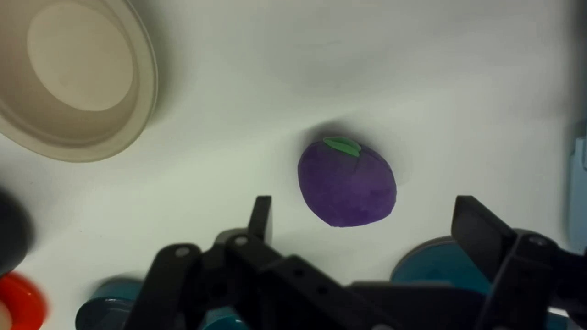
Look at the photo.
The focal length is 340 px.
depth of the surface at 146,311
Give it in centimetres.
8.4 centimetres

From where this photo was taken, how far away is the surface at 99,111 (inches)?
11.8 inches

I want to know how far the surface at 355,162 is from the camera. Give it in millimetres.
255 millimetres

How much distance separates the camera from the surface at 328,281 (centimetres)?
8.9 centimetres

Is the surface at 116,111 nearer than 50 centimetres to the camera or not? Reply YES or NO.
YES

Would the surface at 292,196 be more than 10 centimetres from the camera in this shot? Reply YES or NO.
YES

